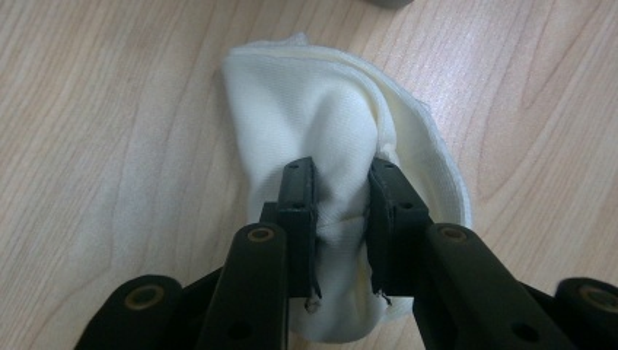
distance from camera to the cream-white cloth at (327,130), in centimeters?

9.8 cm

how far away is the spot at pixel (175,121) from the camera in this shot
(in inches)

4.5 in

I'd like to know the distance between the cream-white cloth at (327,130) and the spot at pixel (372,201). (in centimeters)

2.6 cm

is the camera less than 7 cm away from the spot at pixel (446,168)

No

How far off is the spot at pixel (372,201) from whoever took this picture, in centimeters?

9.4 cm

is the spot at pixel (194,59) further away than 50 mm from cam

Yes

